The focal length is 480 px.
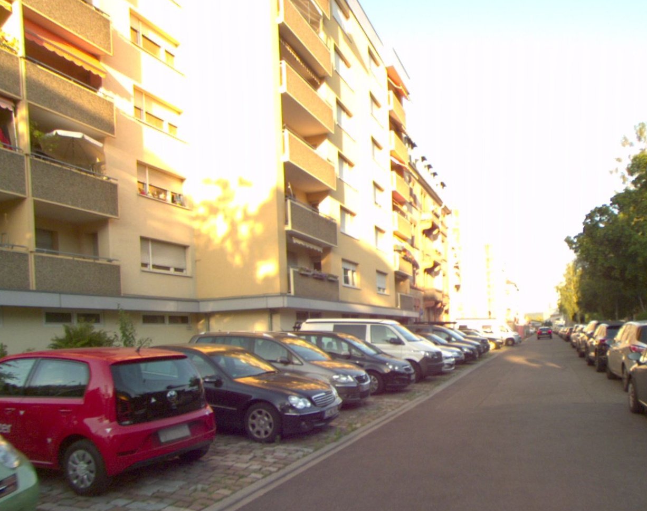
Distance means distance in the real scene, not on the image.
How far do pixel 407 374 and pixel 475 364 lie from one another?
984cm

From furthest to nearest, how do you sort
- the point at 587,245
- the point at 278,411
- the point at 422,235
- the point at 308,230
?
the point at 422,235 → the point at 587,245 → the point at 308,230 → the point at 278,411

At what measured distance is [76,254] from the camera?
1845 cm

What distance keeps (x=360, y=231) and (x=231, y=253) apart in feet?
30.5

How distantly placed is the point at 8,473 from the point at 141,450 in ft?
3.89

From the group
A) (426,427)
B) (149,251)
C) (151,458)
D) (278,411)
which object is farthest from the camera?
(149,251)

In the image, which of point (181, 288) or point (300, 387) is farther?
point (181, 288)

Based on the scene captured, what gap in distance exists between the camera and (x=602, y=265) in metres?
27.9

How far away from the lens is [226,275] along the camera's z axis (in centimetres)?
2041

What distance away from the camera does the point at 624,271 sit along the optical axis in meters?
28.6

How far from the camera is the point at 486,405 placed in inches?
377

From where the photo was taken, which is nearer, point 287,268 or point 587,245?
point 287,268

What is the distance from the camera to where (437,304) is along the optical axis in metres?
42.2

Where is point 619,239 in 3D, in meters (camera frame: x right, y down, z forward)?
(18.65, -1.16, 28.37)

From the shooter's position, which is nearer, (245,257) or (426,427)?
(426,427)

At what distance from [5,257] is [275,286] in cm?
824

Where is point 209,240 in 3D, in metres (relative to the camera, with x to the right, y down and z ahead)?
(-4.46, -0.49, 20.97)

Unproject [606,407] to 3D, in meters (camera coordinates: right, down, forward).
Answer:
(5.37, 2.82, 8.09)

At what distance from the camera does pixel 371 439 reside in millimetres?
7767

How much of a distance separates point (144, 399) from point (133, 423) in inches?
55.1

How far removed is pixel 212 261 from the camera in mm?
20794

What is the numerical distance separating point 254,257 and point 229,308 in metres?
2.28

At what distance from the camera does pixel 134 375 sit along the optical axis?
548 centimetres
